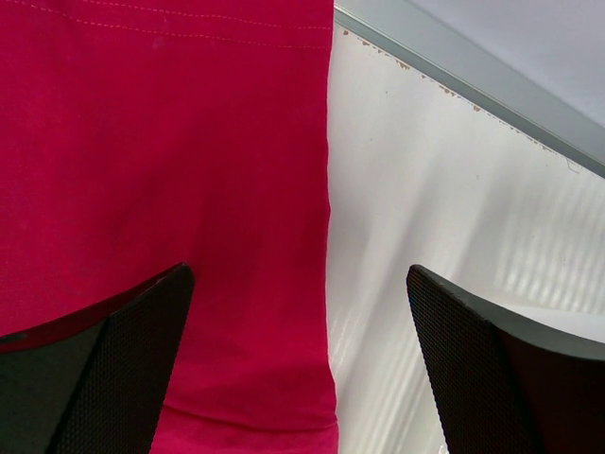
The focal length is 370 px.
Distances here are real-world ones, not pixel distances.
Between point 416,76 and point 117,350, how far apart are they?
165mm

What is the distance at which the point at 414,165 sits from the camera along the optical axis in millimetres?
182

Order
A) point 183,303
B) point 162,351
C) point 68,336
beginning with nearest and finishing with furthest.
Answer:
point 68,336, point 162,351, point 183,303

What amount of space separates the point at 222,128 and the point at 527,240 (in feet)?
0.603

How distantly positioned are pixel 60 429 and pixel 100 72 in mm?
114

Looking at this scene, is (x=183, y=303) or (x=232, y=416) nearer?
(x=183, y=303)

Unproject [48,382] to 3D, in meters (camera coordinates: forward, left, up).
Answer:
(0.067, 0.046, -0.028)

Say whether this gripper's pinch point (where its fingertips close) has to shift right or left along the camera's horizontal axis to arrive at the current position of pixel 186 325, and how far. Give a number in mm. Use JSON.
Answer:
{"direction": "left", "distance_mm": 47}

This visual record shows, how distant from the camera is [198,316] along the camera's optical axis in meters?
0.157

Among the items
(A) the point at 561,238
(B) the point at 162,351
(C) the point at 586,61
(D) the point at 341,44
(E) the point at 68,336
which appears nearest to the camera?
(E) the point at 68,336

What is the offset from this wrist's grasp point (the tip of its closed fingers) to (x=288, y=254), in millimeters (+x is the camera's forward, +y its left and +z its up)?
(16, 4, 5)

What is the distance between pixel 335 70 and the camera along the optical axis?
16.1cm

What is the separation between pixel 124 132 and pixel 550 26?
0.211 meters

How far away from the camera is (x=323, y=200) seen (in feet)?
0.545

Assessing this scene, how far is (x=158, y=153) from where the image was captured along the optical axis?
14.1 cm

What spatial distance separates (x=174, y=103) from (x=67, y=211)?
5.6 cm

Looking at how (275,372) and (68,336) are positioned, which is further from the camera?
(275,372)

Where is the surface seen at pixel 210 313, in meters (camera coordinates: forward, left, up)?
(0.158, 0.040, -0.037)

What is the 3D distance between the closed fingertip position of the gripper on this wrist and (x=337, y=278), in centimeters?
3.5

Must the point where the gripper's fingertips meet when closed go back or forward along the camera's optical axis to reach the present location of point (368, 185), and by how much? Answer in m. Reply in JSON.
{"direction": "forward", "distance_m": 0.026}

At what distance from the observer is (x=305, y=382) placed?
6.90 inches

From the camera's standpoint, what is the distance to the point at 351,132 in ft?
0.553

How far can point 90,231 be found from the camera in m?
0.138

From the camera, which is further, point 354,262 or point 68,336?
point 354,262

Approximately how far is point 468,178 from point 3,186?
20.3cm

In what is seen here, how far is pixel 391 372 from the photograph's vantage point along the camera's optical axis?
0.198 m

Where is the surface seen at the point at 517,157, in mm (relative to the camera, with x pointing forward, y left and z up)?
(203, -118, 38)
